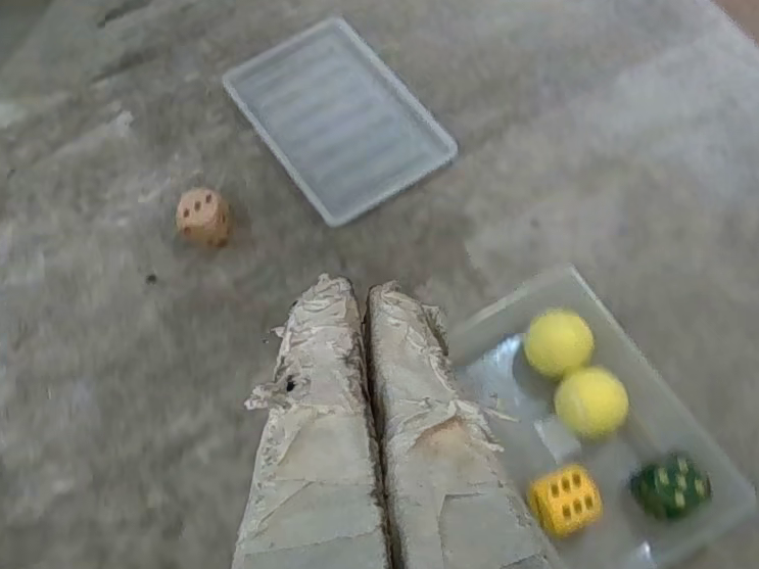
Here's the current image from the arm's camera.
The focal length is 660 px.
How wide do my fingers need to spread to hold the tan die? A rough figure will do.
approx. 59mm
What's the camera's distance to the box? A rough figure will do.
approx. 589mm
